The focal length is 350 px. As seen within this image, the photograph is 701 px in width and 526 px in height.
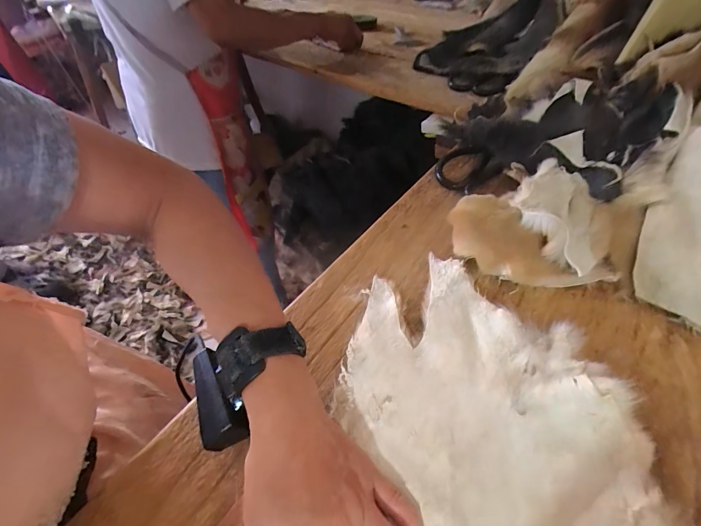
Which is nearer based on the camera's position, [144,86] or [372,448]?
[372,448]

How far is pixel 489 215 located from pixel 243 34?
0.624 meters

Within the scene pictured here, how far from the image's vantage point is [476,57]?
0.664 m

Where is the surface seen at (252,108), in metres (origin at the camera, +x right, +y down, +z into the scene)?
(-0.481, -0.759, 1.711)

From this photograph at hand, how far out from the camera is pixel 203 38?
70.2cm

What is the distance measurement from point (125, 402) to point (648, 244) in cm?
53.5

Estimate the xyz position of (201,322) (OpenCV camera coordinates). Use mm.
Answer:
(-584, 234, 1359)

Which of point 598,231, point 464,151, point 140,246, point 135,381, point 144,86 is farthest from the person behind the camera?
point 140,246

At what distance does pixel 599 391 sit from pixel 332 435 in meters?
0.190

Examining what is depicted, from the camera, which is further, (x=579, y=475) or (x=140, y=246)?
(x=140, y=246)

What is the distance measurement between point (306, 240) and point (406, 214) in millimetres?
1020

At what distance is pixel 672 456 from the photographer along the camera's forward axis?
0.246m

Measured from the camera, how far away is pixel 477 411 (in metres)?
0.260

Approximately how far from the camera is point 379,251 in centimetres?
37.0

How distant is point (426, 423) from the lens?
261 mm

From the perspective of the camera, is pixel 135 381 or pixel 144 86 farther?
pixel 144 86

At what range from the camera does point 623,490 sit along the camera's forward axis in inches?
8.84

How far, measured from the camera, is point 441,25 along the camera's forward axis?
0.958 metres

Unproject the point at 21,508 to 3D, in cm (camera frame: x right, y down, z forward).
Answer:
(-16.8, 12.6, 17.8)

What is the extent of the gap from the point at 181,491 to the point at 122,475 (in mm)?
48

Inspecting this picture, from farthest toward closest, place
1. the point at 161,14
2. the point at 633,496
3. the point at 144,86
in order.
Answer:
1. the point at 144,86
2. the point at 161,14
3. the point at 633,496

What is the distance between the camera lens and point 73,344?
9.10 inches

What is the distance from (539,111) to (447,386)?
35.3 centimetres
